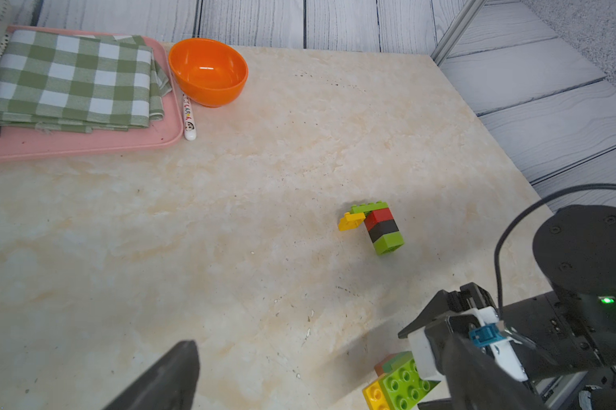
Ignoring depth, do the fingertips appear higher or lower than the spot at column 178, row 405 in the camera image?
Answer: higher
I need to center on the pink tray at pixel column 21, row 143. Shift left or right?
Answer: left
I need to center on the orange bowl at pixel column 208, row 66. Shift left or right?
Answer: left
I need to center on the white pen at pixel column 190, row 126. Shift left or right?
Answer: left
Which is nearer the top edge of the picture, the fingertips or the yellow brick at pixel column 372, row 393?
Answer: the fingertips
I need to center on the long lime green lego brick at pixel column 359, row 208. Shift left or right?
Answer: right
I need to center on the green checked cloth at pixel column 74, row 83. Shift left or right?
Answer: left
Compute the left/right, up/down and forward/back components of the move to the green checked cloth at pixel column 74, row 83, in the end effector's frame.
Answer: left 31.0 cm / up 5.2 cm / forward 30.8 cm
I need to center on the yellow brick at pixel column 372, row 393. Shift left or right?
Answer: right
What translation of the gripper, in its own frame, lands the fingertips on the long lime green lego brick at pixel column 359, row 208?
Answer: right 6.3 cm / down 10.8 cm / forward 28.4 cm
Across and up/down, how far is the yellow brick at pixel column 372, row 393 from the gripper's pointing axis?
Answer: right 5.4 cm / down 19.0 cm
